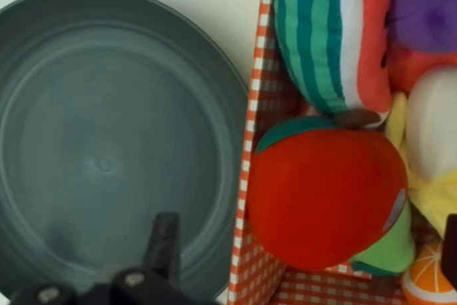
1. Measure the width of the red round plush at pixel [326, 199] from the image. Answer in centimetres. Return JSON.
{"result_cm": 8.1}
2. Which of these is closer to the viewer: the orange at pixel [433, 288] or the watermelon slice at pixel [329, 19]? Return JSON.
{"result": "watermelon slice"}
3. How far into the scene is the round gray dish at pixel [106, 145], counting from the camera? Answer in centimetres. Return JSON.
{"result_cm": 37.1}
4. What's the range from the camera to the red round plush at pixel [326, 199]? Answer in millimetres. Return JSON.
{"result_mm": 226}
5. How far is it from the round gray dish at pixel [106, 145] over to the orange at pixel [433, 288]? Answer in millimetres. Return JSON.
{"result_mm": 244}
